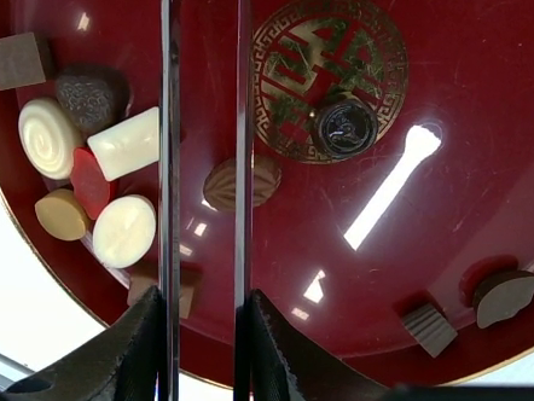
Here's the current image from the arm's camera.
1. After mirroring the image left-to-right, on which side of the gripper, left or right, would the gold emblem sit?
left
2. Suppose the image were accidentally flipped left-to-right. On which side of centre would the plate at (x=468, y=51) then be, left or right?
left
